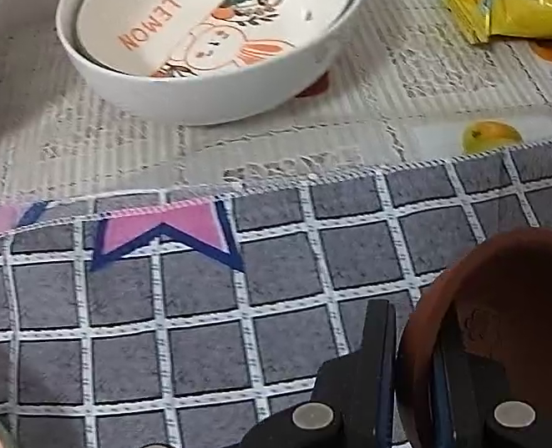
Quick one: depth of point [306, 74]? 27.3 centimeters
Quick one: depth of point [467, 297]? 12.5 centimeters
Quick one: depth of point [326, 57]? 27.0 centimeters
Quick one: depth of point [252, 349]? 24.0 centimeters
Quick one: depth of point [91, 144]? 31.3 centimeters
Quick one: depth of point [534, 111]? 30.5 centimeters
